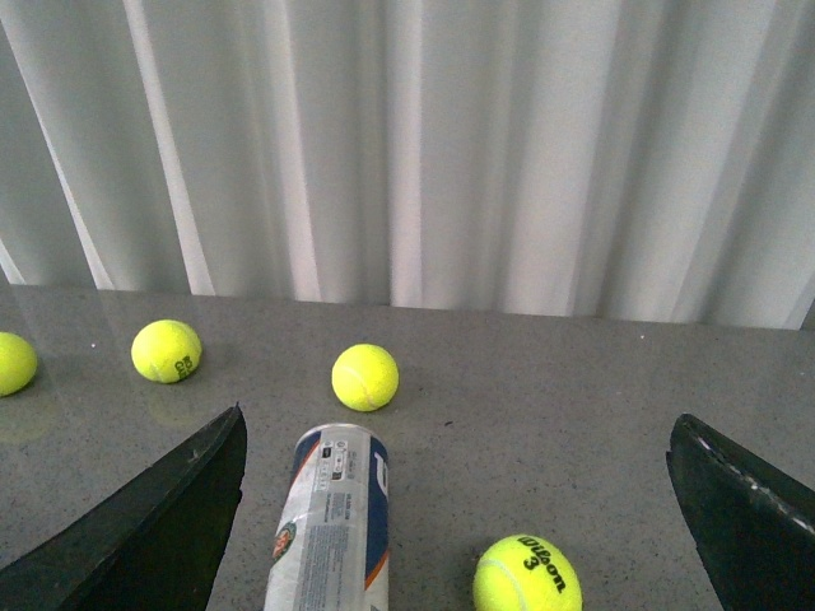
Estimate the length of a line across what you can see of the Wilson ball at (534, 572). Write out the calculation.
Real size: about 6.2 cm
Edges: (475, 572), (574, 572)
Size in the image = 574 - 475 = 99 px
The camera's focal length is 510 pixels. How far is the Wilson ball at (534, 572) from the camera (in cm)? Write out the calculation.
Depth = focal length * real size / size in the image = 510 * 6.2 / 99 = 31.9 cm
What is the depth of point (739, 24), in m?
0.511
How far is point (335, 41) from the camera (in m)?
0.565
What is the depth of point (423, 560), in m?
0.381
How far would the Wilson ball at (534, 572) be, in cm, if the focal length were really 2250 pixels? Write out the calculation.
Depth = focal length * real size / size in the image = 2250 * 6.2 / 99 = 140.9 cm
